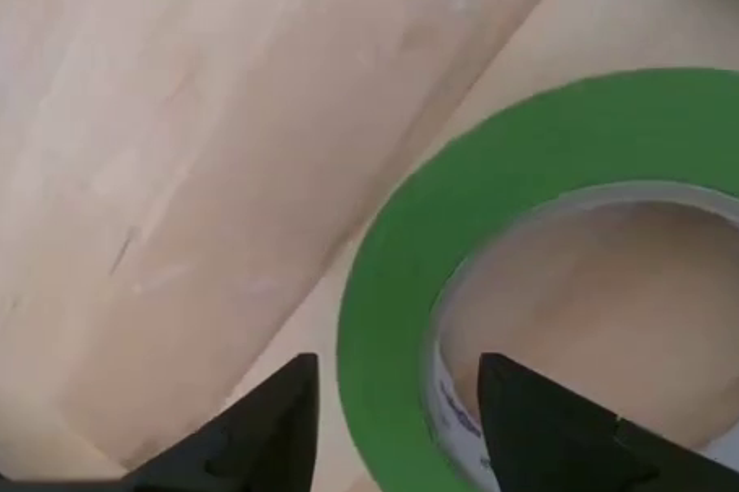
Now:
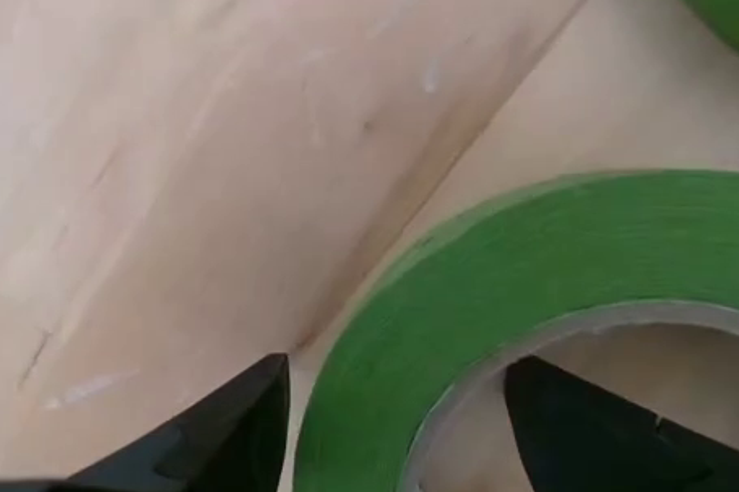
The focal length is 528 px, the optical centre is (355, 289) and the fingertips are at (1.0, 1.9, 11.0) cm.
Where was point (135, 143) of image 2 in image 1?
[208, 62]
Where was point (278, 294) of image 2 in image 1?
[319, 194]
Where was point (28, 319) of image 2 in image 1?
[117, 218]
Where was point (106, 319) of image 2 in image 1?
[180, 217]
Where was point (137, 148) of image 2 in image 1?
[209, 67]
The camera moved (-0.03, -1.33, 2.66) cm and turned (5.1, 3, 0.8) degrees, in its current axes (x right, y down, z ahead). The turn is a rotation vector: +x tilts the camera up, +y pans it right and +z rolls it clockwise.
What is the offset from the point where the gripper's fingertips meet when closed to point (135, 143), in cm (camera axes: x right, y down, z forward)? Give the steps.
Match in image 1: (208, 62)
Lens distortion: small
Corrected for the turn = (208, 62) rotated by (-5.1, -3, -0.8) degrees = (180, 115)
Disparity in x = 180 - 135 = 45 px
Pixels from centre = 180 - 355 = -175 px
Depth = (focal length * move right - pixels from centre * move ahead) / disparity = (528 * (-0.03) - (-175) * 2.66) / 45 = (-15.84 - (-465.5)) / 45 = 449.66 / 45 = 10.0 cm
Right of the camera = (x - centre x) * depth / focal length = (135 - 355) * 10.0 / 528 = -4.2 cm
Down from the camera = (y - centre y) * depth / focal length = (143 - 289) * 10.0 / 528 = -2.8 cm
Offset = (right, down, depth) - fingertips = (-4.2, -2.8, 10.0) - (1.0, 1.9, 11.0) = (-5.2, -4.7, -1.0) cm
Would the fingertips close on that exact spot? no
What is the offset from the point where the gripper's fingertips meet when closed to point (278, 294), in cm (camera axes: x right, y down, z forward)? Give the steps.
Match in image 1: (319, 194)
Lens distortion: small
Corrected for the turn = (319, 194) rotated by (-5.1, -3, -0.8) degrees = (291, 242)
Disparity in y = 242 - 294 = -52 px
Pixels from centre = 242 - 289 = -47 px
Depth = (focal length * move down - pixels from centre * move ahead) / disparity = (528 * (-1.33) - (-47) * 2.66) / (-52) = (-702.24 - (-125.02)) / (-52) = -577.22 / (-52) = 11.1 cm
Right of the camera = (x - centre x) * depth / focal length = (278 - 355) * 11.1 / 528 = -1.6 cm
Down from the camera = (y - centre y) * depth / focal length = (294 - 289) * 11.1 / 528 = 0.1 cm
Offset = (right, down, depth) - fingertips = (-1.6, 0.1, 11.1) - (1.0, 1.9, 11.0) = (-2.6, -1.8, 0.1) cm
Would the fingertips close on that exact spot? maybe
